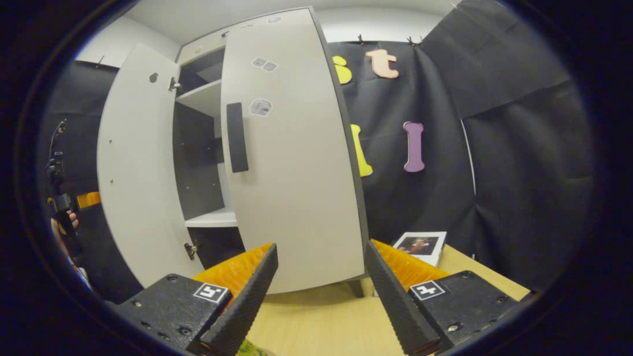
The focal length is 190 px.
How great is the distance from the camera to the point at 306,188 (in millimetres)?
371

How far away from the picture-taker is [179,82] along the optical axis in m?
0.421

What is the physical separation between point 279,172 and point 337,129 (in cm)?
15.7

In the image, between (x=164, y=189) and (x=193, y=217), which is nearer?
(x=164, y=189)

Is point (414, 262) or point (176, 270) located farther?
point (176, 270)

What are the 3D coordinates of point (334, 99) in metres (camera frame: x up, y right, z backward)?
(0.195, 0.040, -0.373)

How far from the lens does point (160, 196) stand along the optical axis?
14.41 inches

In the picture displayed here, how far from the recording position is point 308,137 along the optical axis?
1.216ft

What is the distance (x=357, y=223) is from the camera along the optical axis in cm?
38.3

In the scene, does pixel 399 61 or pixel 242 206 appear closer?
pixel 242 206

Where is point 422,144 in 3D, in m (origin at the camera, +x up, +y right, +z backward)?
(0.195, 0.566, -0.864)

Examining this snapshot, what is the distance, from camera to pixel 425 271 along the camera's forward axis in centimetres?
8.7

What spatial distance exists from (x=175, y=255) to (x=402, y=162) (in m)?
1.031

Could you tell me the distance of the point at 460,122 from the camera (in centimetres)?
76.9

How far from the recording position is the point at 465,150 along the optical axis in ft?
2.557

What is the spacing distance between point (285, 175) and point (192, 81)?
1.929 ft

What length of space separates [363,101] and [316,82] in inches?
23.90

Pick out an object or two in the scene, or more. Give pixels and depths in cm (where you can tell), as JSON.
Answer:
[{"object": "worktop", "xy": [320, 330]}, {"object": "pale cabinet doors", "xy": [290, 150], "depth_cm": 36.8}]
